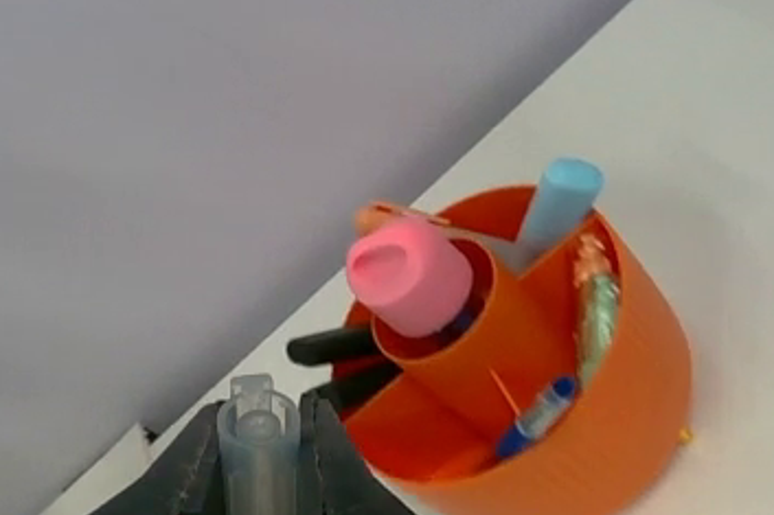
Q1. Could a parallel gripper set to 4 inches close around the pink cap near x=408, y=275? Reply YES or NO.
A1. YES

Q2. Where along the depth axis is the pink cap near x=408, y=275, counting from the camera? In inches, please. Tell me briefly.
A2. Close to 13.2 inches.

